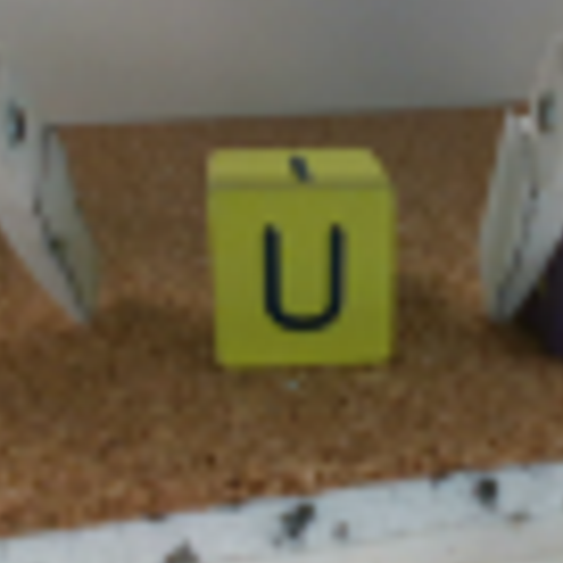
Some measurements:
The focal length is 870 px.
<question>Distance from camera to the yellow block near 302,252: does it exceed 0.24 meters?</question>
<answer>no</answer>
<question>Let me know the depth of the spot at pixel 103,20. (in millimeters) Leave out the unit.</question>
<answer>389</answer>
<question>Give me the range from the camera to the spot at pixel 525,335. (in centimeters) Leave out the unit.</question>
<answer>17.6</answer>
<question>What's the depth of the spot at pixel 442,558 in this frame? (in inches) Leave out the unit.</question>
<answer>5.2</answer>
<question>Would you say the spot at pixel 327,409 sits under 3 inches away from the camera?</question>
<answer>no</answer>
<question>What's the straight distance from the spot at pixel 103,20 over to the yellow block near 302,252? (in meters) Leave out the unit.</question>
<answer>0.271</answer>
